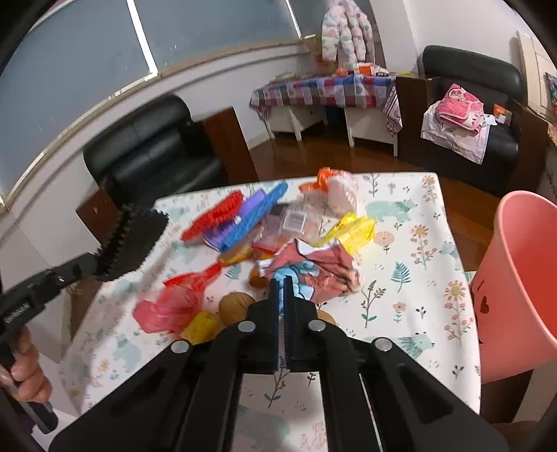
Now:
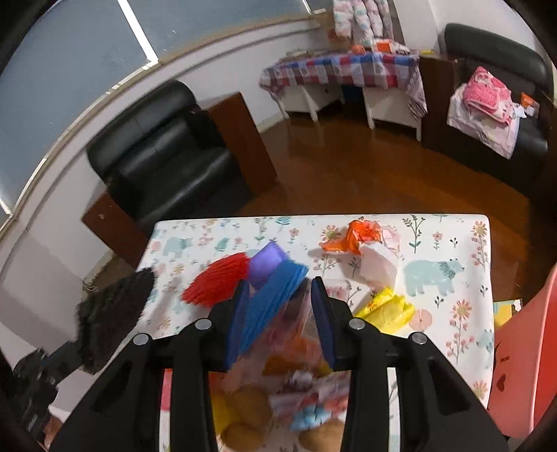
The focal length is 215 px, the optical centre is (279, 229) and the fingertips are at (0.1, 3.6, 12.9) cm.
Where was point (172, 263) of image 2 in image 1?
[171, 226]
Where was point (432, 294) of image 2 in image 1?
[391, 221]
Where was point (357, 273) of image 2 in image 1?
[327, 211]
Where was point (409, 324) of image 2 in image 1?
[374, 240]
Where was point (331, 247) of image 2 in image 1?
[304, 186]
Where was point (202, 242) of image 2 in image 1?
[200, 207]
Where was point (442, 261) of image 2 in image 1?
[397, 201]
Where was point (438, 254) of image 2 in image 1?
[393, 197]
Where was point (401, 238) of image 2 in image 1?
[361, 187]
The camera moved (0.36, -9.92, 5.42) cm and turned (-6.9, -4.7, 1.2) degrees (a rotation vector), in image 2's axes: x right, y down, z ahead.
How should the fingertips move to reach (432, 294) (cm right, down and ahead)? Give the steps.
In image 1: (391, 221)
Lens distortion: too large to triangulate
Depth by eye ≈ 15.7 cm
Right of the camera ≈ 14.4 cm
Down from the camera ≈ 6.1 cm
Offset = (right, down, depth) - fingertips = (14.4, 6.1, 15.7) - (0.1, 3.6, 12.9) = (14.3, 2.5, 2.8) cm
Would the fingertips close on that exact spot? no
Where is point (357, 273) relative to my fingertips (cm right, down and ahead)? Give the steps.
In image 1: (327, 211)
Lens distortion: small
Corrected for the turn = (327, 211) rotated by (6.9, 4.7, -1.2) degrees = (346, 183)
Parallax in y = 183 - 273 = -90 px
Pixels from centre = 183 - 229 = -46 px
Depth = (focal length * move down - pixels from centre * move ahead) / parallax = (215 * (-9.92) - (-46) * 5.42) / (-90) = (-2132.8 - (-249.32)) / (-90) = -1883.48 / (-90) = 20.9 cm
Right of the camera ≈ 8.0 cm
Down from the camera ≈ 4.6 cm
Offset = (right, down, depth) - fingertips = (8.0, 4.6, 20.9) - (0.1, 3.6, 12.9) = (7.9, 1.0, 8.0) cm
Would the fingertips close on that exact spot? no
